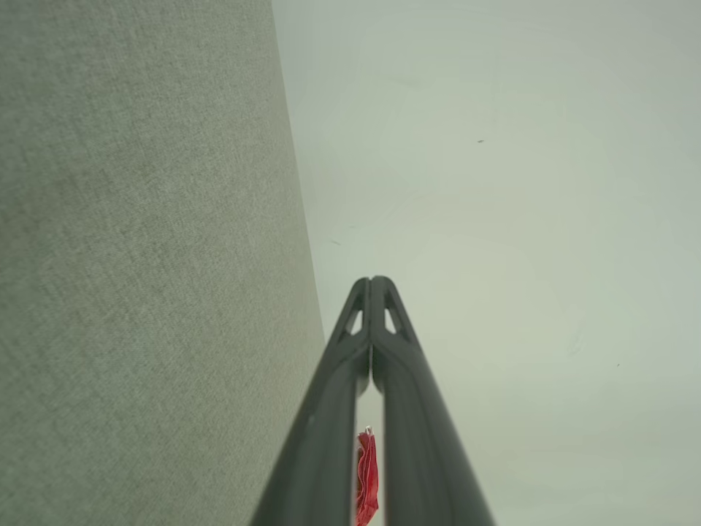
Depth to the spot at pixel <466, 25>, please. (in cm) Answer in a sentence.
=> The estimated depth of the spot at pixel <466, 25> from the camera is 41.0 centimeters.
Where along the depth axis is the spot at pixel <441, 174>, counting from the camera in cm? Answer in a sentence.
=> The spot at pixel <441, 174> lies at roughly 47.0 centimeters from the camera.
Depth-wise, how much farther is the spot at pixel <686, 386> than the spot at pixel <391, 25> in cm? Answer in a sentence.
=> Behind the spot at pixel <391, 25>, at a greater camera distance, sits the spot at pixel <686, 386>, by 11.2 centimeters.
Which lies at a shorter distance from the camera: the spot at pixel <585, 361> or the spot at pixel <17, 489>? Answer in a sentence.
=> From the camera's viewpoint, the closer of the spot at pixel <585, 361> and the spot at pixel <17, 489> is the spot at pixel <17, 489>.
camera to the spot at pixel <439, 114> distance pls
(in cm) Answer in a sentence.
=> From where the picture was taken, the spot at pixel <439, 114> is about 44.7 centimeters away.
